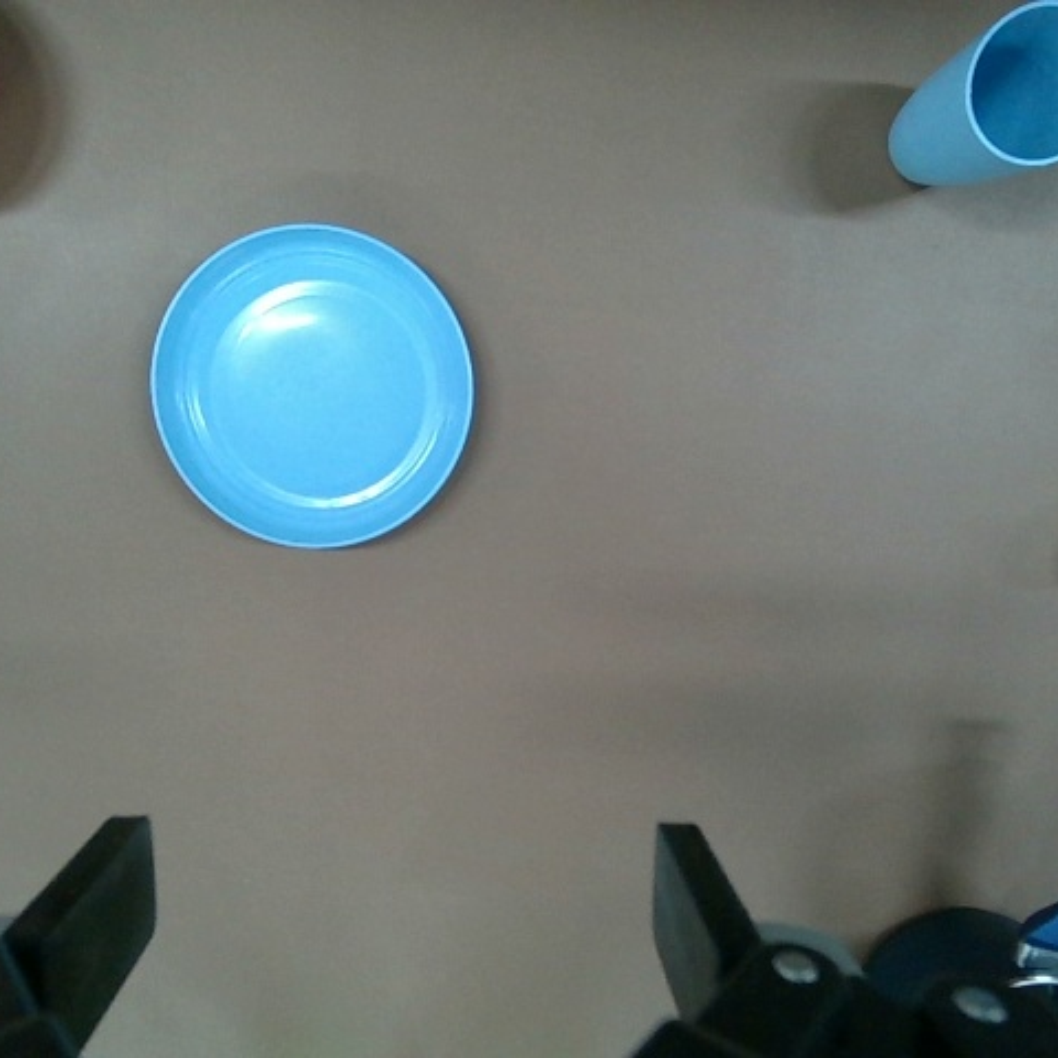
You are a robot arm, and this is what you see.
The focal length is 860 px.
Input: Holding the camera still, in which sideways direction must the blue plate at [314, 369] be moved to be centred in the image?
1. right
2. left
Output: 1
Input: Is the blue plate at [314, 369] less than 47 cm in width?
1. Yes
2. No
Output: 1
